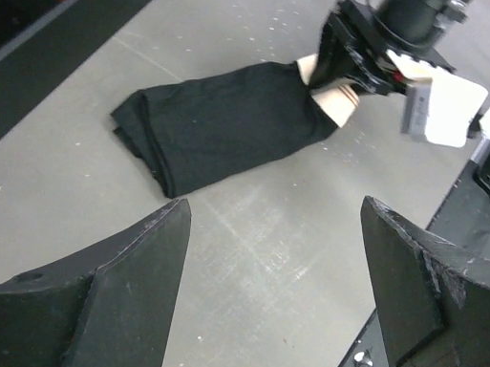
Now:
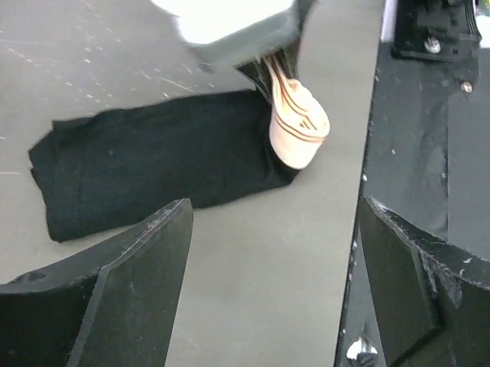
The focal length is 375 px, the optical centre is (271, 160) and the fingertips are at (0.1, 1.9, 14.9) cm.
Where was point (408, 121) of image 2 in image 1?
[459, 230]
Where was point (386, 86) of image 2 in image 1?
[458, 195]
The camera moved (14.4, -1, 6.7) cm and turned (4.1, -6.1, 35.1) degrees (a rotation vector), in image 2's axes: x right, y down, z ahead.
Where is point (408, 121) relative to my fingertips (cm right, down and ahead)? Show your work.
Same point in image 1: (459, 230)
Lens distortion: small
Corrected for the turn = (459, 230) rotated by (-4.1, 6.1, -35.1) degrees = (526, 119)
Disparity in x = 526 − 408 = 118 px
Pixels from centre = 526 − 271 = 255 px
Depth = (focal length × move right − pixels from centre × move ahead) / disparity = (375 × 14.4 − 255 × 6.7) / 118 = (5400 − 1708.5) / 118 = 3691.5 / 118 = 31.3 cm
Right of the camera = (x − centre x) × depth / focal length = (408 − 271) × 31.3 / 375 = 11.4 cm
Down from the camera = (y − centre y) × depth / focal length = (121 − 160) × 31.3 / 375 = -3.3 cm
From the fingertips = (right, down, depth) − fingertips = (11.4, -3.3, 31.3) − (0.1, 1.9, 14.9) = (11.3, -5.2, 16.4) cm
Between the fingers? no
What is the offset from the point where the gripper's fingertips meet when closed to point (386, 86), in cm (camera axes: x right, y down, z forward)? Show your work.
Same point in image 1: (458, 195)
Lens distortion: small
Corrected for the turn = (458, 195) rotated by (-4.1, 6.1, -35.1) degrees = (501, 90)
Disparity in x = 501 − 386 = 115 px
Pixels from centre = 501 − 271 = 230 px
Depth = (focal length × move right − pixels from centre × move ahead) / disparity = (375 × 14.4 − 230 × 6.7) / 115 = (5400 − 1541) / 115 = 3859 / 115 = 33.6 cm
Right of the camera = (x − centre x) × depth / focal length = (386 − 271) × 33.6 / 375 = 10.3 cm
Down from the camera = (y − centre y) × depth / focal length = (86 − 160) × 33.6 / 375 = -6.6 cm
From the fingertips = (right, down, depth) − fingertips = (10.3, -6.6, 33.6) − (0.1, 1.9, 14.9) = (10.2, -8.5, 18.7) cm
Between the fingers? no
